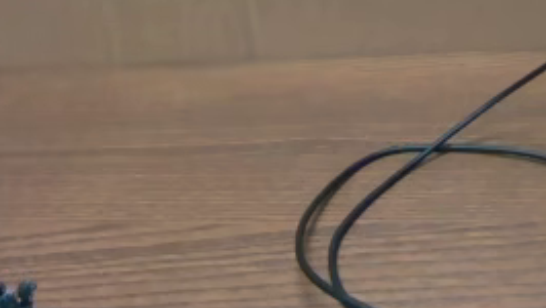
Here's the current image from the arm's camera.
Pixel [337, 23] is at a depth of 62.3 centimetres.
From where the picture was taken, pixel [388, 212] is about 42.0 centimetres away.
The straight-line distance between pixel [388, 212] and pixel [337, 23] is 25.9 centimetres.
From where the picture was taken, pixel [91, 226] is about 45.5 centimetres away.
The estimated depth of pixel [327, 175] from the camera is 46.4 centimetres.
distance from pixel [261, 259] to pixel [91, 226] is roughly 12.3 centimetres
